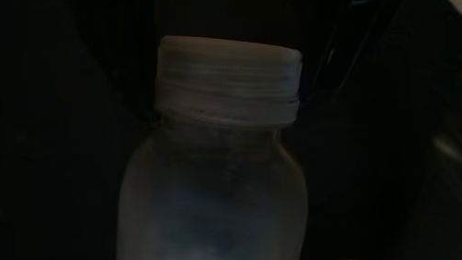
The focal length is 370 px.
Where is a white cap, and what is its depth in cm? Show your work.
Location: (218, 81)
Endpoints: (157, 75), (297, 89)
Apparent size = √((297 − 157)² + (89 − 75)²) = 141 px
Actual size ≈ 3.3 cm
Distance from the camera = focal length × actual size ÷ apparent size = 370 × 3.3 ÷ 141 = 8.7 cm
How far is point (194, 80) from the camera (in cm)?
8.5
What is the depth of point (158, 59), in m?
0.089
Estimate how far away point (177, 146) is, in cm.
9.3
